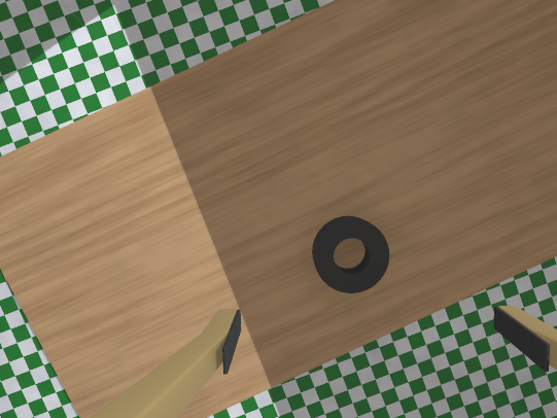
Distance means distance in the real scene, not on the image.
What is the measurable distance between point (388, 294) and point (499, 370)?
0.134 meters

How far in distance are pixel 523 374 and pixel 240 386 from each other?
0.898 ft

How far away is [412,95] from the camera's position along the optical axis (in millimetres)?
324

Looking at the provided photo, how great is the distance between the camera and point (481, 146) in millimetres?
328

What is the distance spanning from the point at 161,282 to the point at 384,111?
258 mm

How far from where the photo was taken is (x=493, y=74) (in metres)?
0.321

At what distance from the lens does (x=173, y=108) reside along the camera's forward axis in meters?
0.327

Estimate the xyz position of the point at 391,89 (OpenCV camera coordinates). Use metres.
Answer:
(0.103, -0.109, 0.323)

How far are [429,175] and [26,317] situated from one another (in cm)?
39.7

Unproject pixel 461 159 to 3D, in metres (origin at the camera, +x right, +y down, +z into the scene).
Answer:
(0.169, -0.046, 0.330)

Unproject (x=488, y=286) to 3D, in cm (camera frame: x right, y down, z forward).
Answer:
(19.9, 7.3, 34.2)

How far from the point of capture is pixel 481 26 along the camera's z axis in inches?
12.48

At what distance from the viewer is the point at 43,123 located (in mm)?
331

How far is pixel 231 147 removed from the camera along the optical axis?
1.083 ft

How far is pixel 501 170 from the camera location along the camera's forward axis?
1.084 ft

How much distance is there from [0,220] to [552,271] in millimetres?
515

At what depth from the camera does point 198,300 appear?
0.345m
